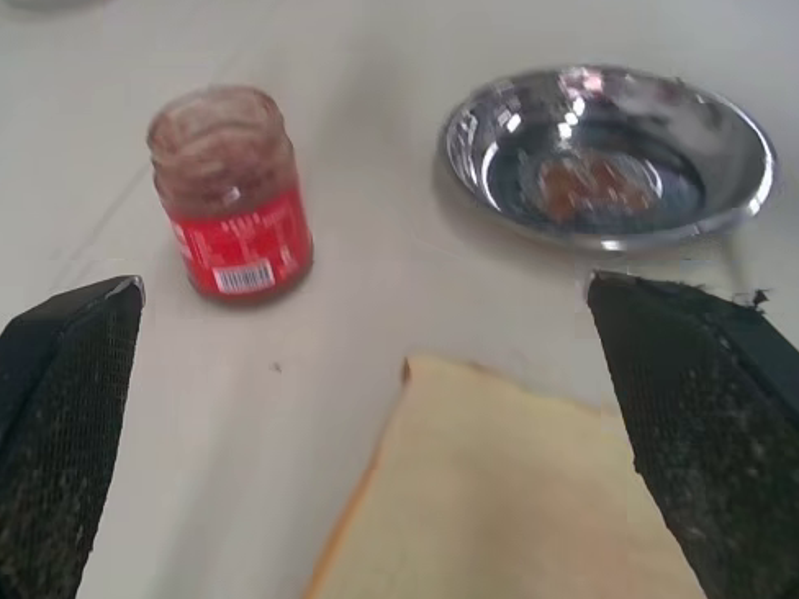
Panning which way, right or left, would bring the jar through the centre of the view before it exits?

Left

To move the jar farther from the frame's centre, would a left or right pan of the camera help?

Right

